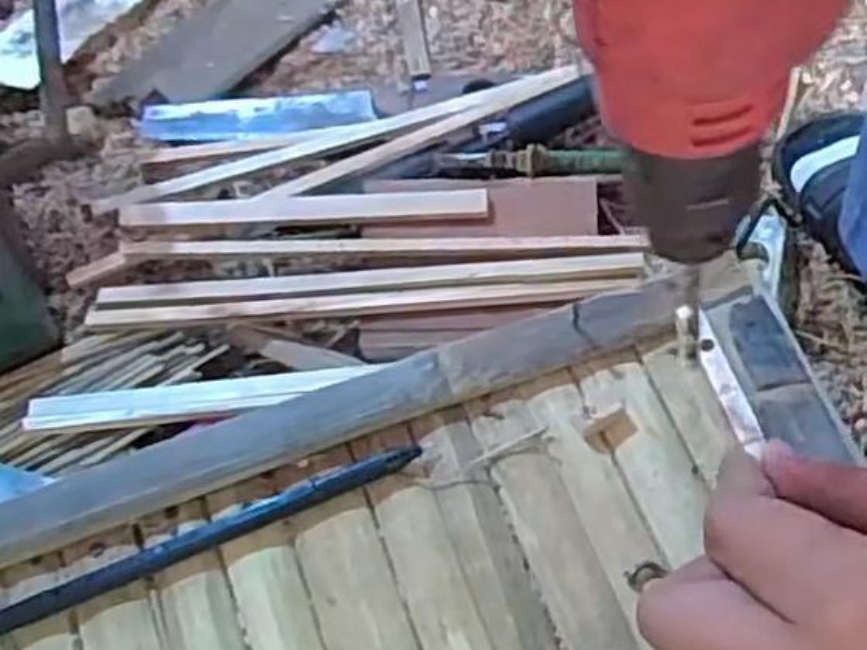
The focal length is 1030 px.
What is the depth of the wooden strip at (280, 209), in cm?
76.9
